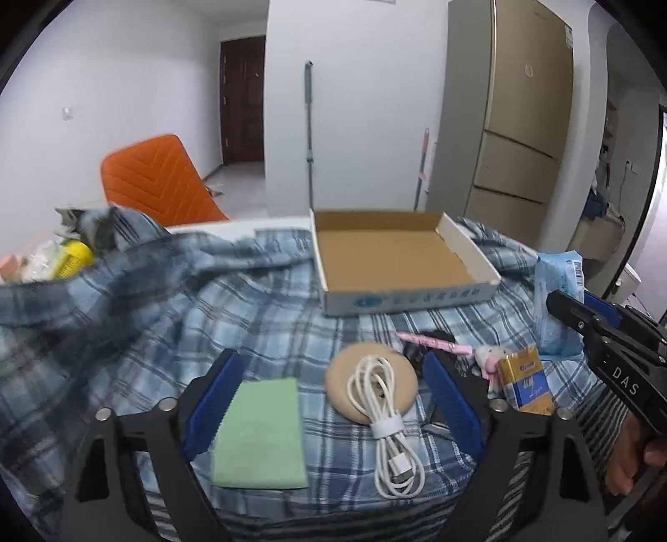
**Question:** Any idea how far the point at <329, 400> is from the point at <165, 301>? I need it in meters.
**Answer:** Roughly 0.22 m.

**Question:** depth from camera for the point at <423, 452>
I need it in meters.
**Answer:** The camera is 0.16 m from the point at <423, 452>.

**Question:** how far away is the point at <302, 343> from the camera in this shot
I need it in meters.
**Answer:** I'd say 0.25 m.

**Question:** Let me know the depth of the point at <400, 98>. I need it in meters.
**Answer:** Estimated at 1.07 m.

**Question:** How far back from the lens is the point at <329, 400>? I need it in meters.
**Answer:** Depth: 0.20 m.

